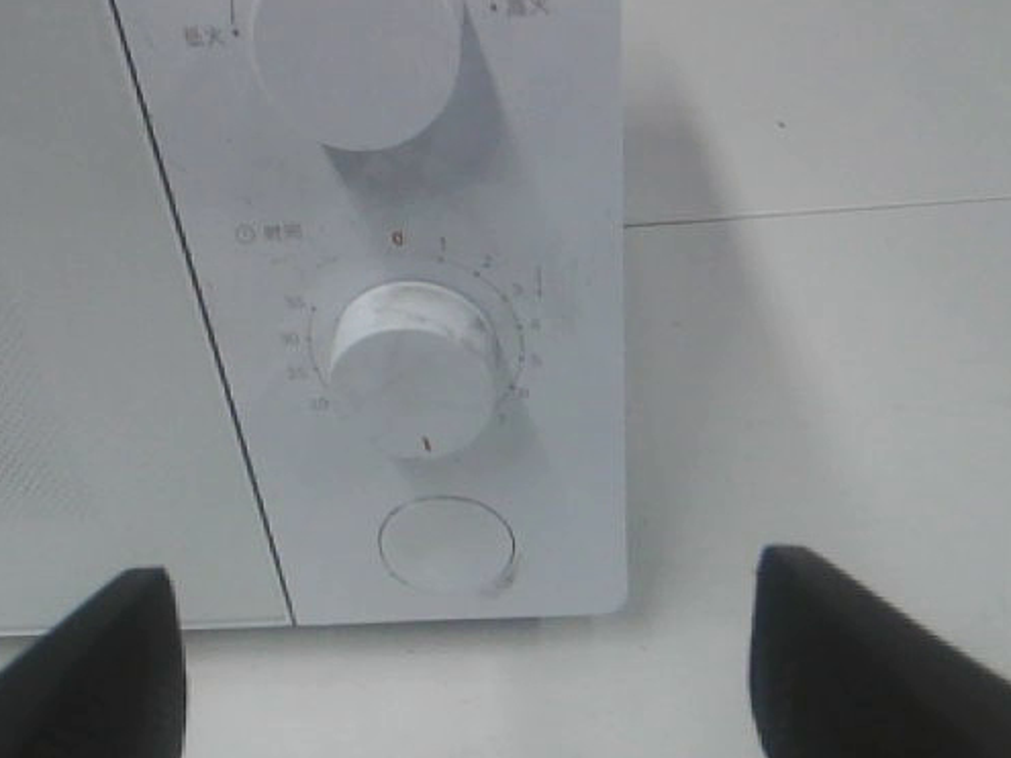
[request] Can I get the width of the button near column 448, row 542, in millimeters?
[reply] Around 35 millimeters, I'd say.
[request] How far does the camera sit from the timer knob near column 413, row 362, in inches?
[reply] 8.4 inches or so.
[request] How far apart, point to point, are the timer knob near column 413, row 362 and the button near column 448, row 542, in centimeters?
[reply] The distance is about 7.1 centimeters.
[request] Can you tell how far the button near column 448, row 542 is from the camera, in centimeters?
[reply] It's 26.5 centimeters away.
